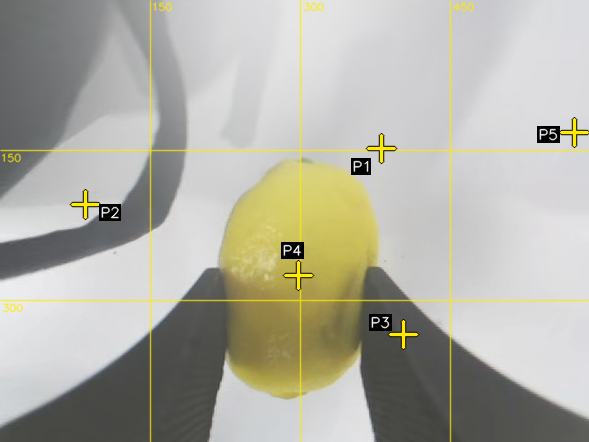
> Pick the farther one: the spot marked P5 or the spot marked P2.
the spot marked P2
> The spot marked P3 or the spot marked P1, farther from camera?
the spot marked P1
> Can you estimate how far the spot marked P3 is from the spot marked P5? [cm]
~12.2 centimeters
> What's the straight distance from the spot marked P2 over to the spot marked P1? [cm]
~14.5 centimeters
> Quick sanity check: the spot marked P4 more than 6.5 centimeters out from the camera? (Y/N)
Y
